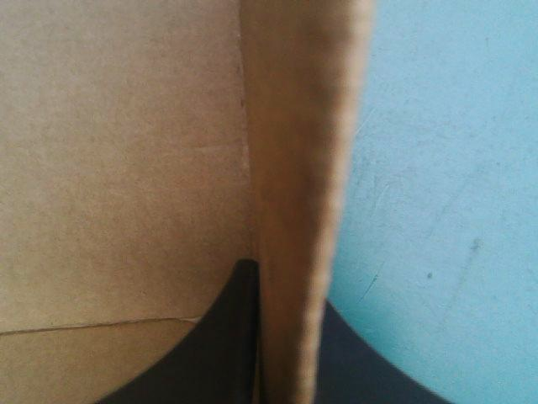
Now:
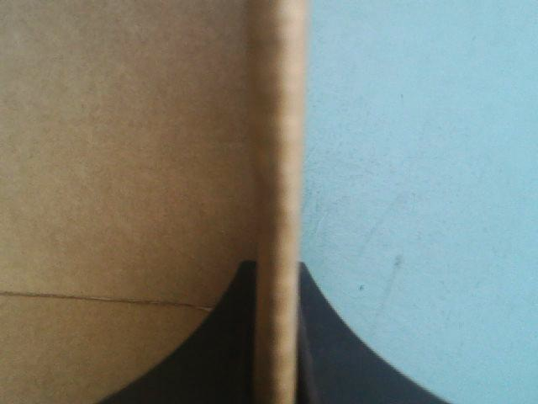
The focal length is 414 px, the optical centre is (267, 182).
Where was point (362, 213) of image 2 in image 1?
[432, 187]
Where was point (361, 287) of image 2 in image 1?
[430, 275]
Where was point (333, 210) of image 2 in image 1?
[396, 184]
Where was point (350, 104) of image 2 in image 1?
[420, 52]
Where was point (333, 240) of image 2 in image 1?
[395, 219]
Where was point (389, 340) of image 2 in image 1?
[462, 337]
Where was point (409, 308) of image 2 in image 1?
[488, 301]
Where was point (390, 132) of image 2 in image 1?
[471, 86]
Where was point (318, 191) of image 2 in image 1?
[377, 161]
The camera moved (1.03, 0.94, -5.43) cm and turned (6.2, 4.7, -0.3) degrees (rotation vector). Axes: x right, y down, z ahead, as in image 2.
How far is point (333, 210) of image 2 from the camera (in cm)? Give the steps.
Match in image 1: (396, 184)
Lens distortion: small
Corrected for the turn = (396, 184) rotated by (-6.2, -4.7, 0.3) degrees = (360, 229)
Disparity in x = 360 - 333 = 27 px
Pixels from centre = 360 - 267 = 93 px
Depth = (focal length × move right - pixels from centre × move ahead) / disparity = (414 × 1.03 - 93 × (-5.43)) / 27 = (426.42 - (-504.99)) / 27 = 931.41 / 27 = 34.5 cm
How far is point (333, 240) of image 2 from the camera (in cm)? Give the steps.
Match in image 1: (395, 219)
Lens distortion: small
Corrected for the turn = (395, 219) rotated by (-6.2, -4.7, 0.3) degrees = (360, 264)
Disparity in x = 360 - 333 = 27 px
Pixels from centre = 360 - 267 = 93 px
Depth = (focal length × move right - pixels from centre × move ahead) / disparity = (414 × 1.03 - 93 × (-5.43)) / 27 = (426.42 - (-504.99)) / 27 = 931.41 / 27 = 34.5 cm
